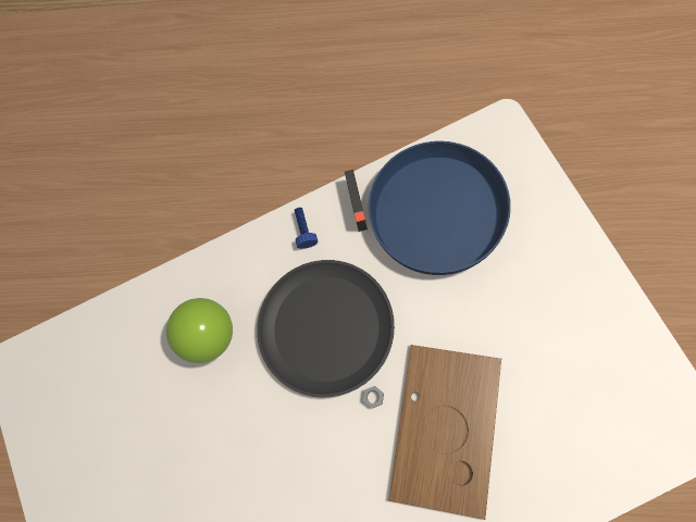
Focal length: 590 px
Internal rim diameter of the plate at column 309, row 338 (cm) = 14
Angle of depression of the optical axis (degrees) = 73
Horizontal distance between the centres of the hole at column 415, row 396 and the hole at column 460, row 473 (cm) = 8
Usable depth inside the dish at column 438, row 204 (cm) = 3
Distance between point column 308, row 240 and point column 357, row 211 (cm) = 6
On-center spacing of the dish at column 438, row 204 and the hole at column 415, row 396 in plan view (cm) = 20
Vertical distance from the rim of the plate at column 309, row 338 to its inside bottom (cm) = 1
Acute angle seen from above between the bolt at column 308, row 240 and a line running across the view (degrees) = 75
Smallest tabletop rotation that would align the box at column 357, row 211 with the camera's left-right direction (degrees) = 78
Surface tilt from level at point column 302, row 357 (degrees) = 0
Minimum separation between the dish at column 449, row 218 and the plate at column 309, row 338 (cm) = 3
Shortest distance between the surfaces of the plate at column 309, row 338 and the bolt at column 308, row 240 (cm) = 2
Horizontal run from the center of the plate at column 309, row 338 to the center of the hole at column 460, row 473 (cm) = 20
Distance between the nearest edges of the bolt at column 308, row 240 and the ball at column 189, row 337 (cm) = 10
